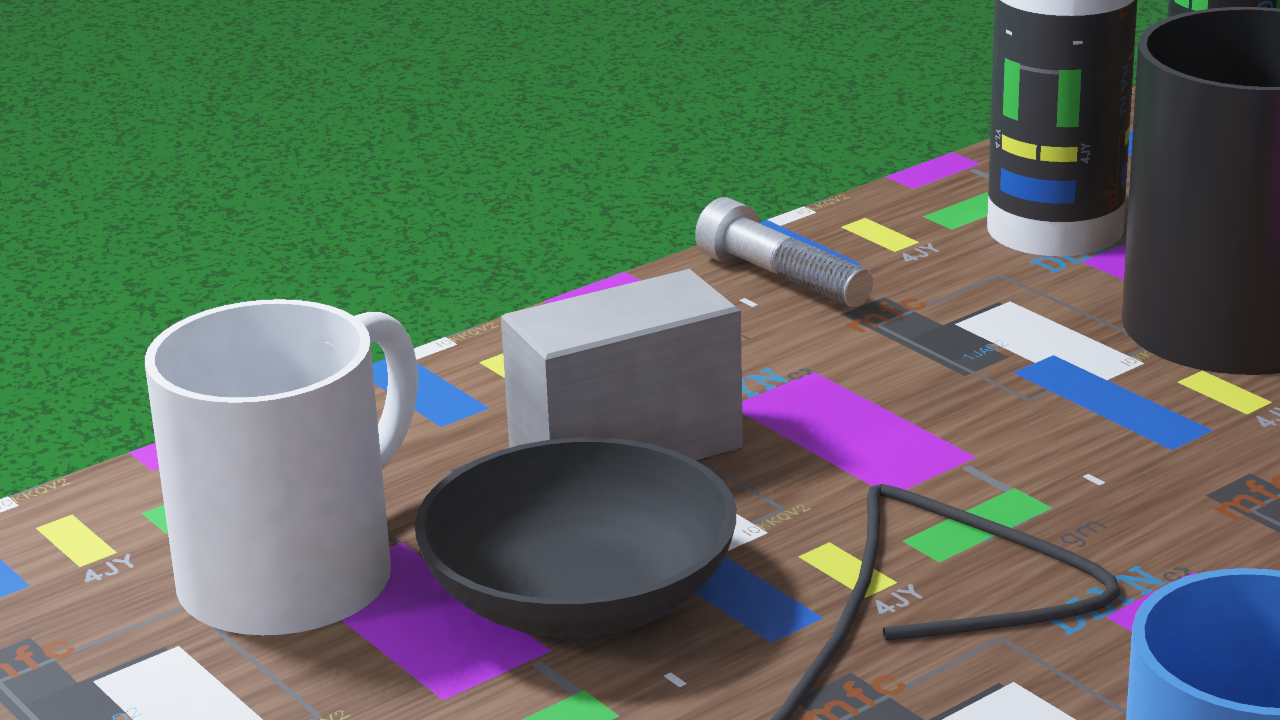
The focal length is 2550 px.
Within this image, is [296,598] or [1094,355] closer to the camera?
[296,598]

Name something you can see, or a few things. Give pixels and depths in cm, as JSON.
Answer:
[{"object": "block", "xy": [629, 367], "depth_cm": 85.3}, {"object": "bowl", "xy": [576, 534], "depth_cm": 83.4}]

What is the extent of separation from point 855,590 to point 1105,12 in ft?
0.955

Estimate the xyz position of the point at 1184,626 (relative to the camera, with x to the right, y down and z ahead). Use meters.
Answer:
(0.142, 0.070, 0.668)

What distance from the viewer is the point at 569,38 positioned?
3081 millimetres

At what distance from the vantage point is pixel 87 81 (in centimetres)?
300.6

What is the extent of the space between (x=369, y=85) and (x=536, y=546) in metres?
2.186

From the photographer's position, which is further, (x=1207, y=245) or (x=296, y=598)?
(x=1207, y=245)

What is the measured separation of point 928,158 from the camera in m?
2.720

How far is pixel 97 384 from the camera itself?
2.322 m

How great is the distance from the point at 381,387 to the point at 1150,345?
284 millimetres

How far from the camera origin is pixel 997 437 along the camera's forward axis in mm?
891

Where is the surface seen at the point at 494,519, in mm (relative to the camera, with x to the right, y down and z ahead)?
(-47, 52, 830)

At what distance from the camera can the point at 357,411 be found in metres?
0.781

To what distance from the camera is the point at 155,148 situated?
2.816 meters

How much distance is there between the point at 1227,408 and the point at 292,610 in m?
0.341

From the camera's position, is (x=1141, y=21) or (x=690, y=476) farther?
(x=1141, y=21)

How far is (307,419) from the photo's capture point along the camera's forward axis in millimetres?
766
